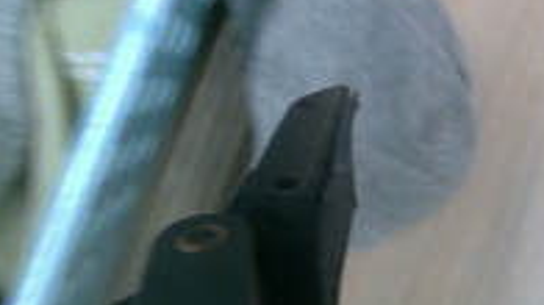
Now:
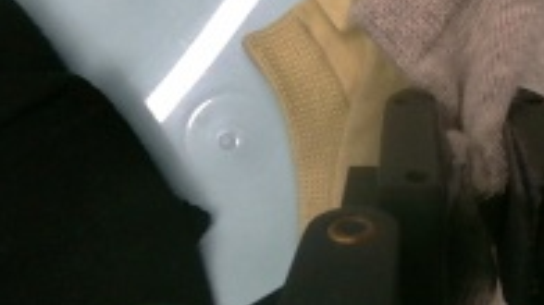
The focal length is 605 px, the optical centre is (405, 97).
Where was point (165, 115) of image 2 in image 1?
out of view
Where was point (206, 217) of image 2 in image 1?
out of view
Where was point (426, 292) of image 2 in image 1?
on the gripper
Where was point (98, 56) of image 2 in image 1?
out of view
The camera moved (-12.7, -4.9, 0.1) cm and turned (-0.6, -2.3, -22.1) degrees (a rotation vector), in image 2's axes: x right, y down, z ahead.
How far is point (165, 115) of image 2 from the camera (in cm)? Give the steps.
Match in image 1: out of view, so can't triangulate
Depth by eye: about 16.3 cm
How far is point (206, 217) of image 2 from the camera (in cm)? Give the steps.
Match in image 1: out of view, so can't triangulate
Depth by eye: about 16.5 cm
